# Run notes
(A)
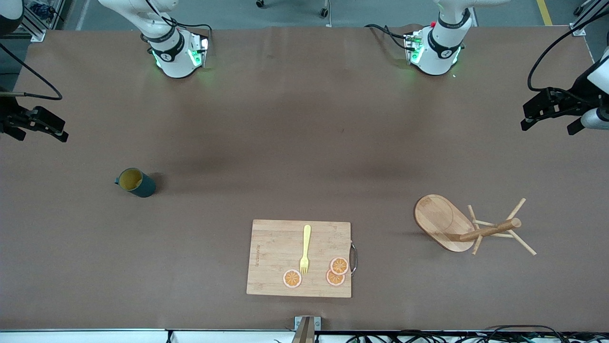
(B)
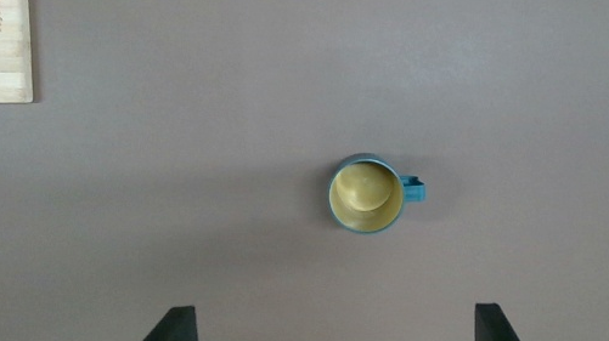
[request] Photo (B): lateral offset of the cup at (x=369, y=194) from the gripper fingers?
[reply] 0.6 inches right to line up with the cup at (x=369, y=194).
